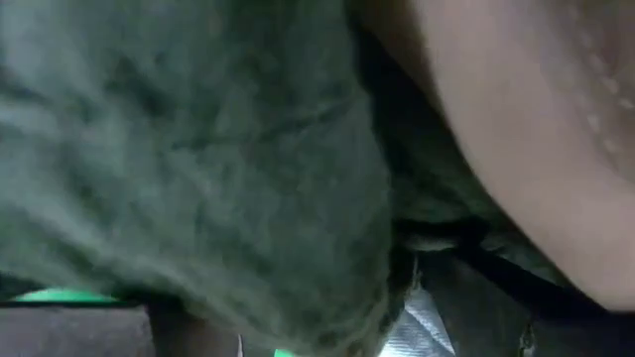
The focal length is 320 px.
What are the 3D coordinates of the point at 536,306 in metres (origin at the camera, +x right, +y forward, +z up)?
(0.038, 0.056, -0.022)

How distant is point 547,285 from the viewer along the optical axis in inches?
2.49

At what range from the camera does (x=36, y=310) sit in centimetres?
3.6

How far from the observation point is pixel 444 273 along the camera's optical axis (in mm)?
88

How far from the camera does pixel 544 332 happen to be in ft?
0.173

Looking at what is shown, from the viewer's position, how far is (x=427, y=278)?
0.331ft

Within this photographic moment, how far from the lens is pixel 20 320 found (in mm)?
36

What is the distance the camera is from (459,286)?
0.262ft

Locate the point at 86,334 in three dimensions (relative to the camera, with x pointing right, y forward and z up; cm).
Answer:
(-2.7, 3.7, -1.8)

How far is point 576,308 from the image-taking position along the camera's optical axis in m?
0.055

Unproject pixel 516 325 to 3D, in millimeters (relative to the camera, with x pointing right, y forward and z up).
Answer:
(37, 60, -27)

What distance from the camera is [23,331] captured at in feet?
0.121
